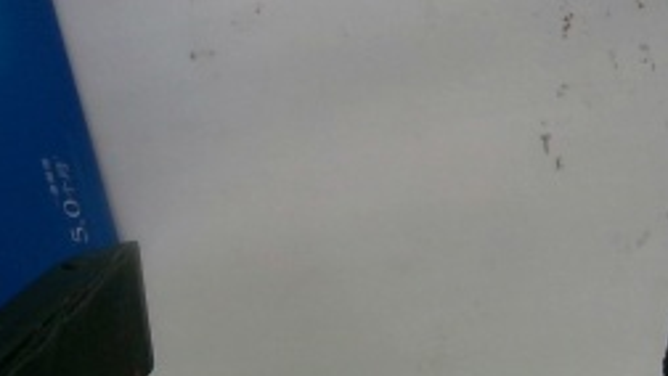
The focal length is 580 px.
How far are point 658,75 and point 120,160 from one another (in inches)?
8.56

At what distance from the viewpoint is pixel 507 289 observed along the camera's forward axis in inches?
9.19

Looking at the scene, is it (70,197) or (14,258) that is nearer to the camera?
(14,258)

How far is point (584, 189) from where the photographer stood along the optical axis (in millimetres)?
226

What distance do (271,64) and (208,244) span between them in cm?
7.9

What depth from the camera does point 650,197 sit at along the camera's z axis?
22.4 centimetres

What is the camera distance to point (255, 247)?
243 mm

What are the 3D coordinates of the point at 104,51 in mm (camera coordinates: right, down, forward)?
(-93, -55, 241)

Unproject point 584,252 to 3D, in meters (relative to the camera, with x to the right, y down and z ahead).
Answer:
(0.101, 0.026, 0.229)

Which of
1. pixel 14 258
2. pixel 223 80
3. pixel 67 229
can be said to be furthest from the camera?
pixel 223 80

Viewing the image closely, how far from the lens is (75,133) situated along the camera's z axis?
9.16 inches

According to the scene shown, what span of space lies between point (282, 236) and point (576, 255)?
121mm

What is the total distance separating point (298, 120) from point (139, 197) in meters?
0.07

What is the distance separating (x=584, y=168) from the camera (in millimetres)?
225

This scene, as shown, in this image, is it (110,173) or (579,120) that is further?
(110,173)

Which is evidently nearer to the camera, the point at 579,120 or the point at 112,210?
the point at 579,120

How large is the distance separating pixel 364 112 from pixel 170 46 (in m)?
0.08

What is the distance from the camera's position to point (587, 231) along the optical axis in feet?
0.75

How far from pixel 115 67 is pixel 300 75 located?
0.08m

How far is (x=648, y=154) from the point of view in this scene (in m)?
0.22

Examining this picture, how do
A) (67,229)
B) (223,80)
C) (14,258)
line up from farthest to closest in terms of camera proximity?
(223,80) → (67,229) → (14,258)

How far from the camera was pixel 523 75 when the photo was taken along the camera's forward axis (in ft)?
0.74

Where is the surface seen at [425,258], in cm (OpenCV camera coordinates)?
(3.8, 2.9, 23.6)
